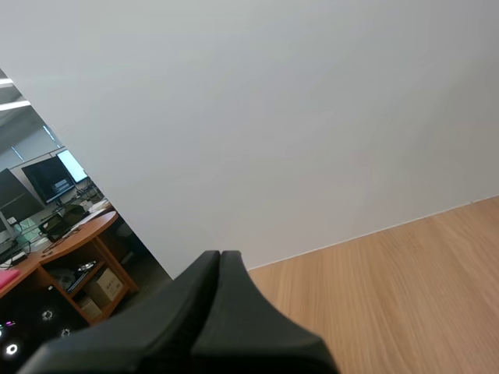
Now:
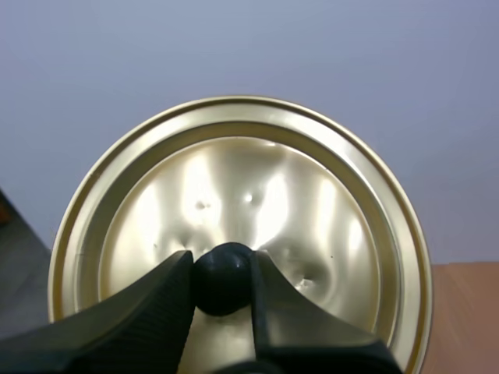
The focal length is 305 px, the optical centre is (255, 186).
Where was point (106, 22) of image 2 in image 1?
[159, 34]
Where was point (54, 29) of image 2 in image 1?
[129, 54]
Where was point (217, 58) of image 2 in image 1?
[243, 29]
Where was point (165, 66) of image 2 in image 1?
[206, 52]
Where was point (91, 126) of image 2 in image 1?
[166, 124]
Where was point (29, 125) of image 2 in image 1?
[125, 139]
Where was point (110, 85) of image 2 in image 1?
[172, 84]
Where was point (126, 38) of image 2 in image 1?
[174, 41]
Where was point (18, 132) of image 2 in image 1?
[120, 147]
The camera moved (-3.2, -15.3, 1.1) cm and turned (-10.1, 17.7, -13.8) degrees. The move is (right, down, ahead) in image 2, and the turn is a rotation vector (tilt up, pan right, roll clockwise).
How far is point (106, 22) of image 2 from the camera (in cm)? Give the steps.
Match in image 1: (159, 34)
Lens distortion: small
Corrected for the turn = (159, 34) rotated by (10.1, -17.7, 13.8) degrees = (81, -111)
Parallax in y = -111 - 22 = -133 px
Pixels from centre = -111 - 186 = -297 px
Depth = (focal length * move down - pixels from centre * move ahead) / parallax = (305 * (-15.3) - (-297) * 1.1) / (-133) = (-4666.5 - (-326.7)) / (-133) = -4339.8 / (-133) = 32.6 cm
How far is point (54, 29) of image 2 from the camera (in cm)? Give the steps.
Match in image 1: (129, 54)
Lens distortion: small
Corrected for the turn = (129, 54) rotated by (10.1, -17.7, 13.8) degrees = (31, -102)
Parallax in y = -102 - 29 = -131 px
Pixels from centre = -102 - 186 = -288 px
Depth = (focal length * move down - pixels from centre * move ahead) / parallax = (305 * (-15.3) - (-288) * 1.1) / (-131) = (-4666.5 - (-316.8)) / (-131) = -4349.7 / (-131) = 33.2 cm
